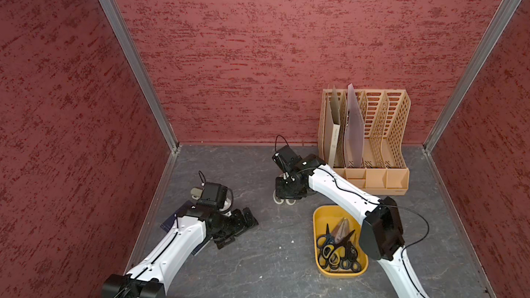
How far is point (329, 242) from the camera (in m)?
0.91
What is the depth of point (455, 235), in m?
0.97
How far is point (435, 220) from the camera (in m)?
1.00
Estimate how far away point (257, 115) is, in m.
1.15
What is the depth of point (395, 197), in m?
1.06
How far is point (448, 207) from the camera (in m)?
1.07
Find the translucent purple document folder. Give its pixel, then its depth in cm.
(354, 153), 119.0 cm
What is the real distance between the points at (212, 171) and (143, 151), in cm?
26.7
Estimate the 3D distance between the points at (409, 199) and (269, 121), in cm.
66.3
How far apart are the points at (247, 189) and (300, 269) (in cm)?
38.1
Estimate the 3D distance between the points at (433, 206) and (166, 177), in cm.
111.4
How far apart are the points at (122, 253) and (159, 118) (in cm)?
54.6
